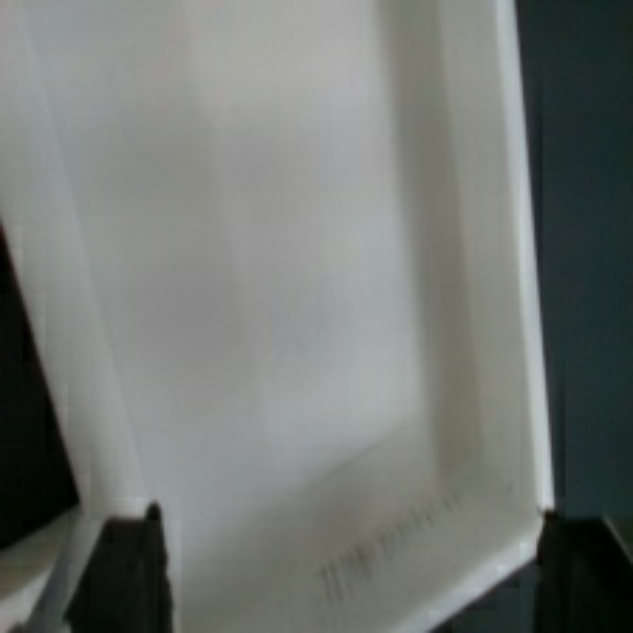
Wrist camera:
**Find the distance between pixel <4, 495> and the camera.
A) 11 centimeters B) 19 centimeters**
B

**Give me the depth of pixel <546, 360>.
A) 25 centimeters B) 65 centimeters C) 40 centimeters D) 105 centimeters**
A

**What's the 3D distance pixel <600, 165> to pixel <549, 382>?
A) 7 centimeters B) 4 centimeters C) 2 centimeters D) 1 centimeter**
A

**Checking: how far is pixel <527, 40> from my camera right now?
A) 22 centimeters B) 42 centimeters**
A

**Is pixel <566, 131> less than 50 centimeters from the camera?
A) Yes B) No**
A

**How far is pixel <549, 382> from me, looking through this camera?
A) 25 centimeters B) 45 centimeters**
A

